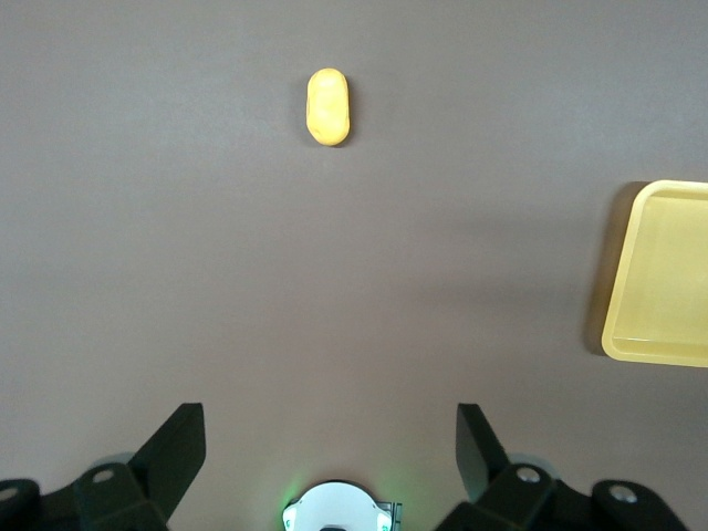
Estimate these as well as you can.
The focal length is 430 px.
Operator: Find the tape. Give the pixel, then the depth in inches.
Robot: tape not visible
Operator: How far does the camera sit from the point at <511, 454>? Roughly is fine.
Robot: approximately 25 in
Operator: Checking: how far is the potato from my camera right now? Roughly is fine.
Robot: approximately 20 in
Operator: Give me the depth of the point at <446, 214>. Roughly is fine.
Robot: approximately 23 in
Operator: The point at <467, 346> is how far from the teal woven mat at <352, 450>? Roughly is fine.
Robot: not visible
